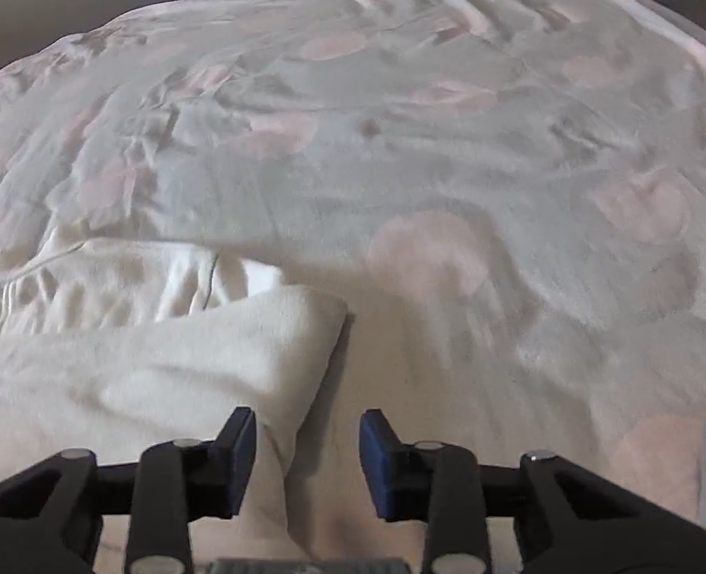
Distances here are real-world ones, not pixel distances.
A straight line from pixel <157, 440> to pixel <292, 187> would be 19.6 cm long.
The additional distance from the camera to pixel <153, 75>, beyond pixel <55, 305>, is 25.4 cm.
As the crow flies, pixel <657, 446> to pixel <55, 305> is 36.9 cm.
From the camera's viewpoint, the closer of pixel <292, 187> and pixel <157, 440> is pixel <157, 440>.
From where the picture was taken, pixel <586, 436> is about 20.5 cm away.
Measured point to point, pixel <337, 3> and pixel <153, 75> are 26.8 cm apart.
When pixel <657, 446> and pixel <337, 3> are compared by distance to the camera, the closer is pixel <657, 446>.
